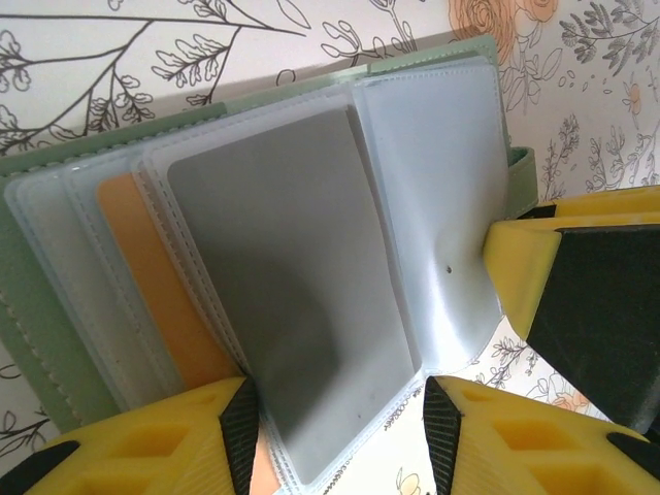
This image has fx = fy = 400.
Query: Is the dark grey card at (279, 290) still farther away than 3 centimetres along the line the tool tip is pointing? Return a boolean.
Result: False
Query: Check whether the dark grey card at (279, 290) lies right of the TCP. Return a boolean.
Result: False
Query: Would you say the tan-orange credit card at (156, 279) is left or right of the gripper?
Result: Left, as far as I can tell.
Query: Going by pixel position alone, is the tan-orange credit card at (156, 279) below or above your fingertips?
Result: In the photo, the tan-orange credit card at (156, 279) is above the fingertips.
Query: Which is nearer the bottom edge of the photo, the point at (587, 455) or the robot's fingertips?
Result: The point at (587, 455) is closer to the bottom edge than the robot's fingertips.
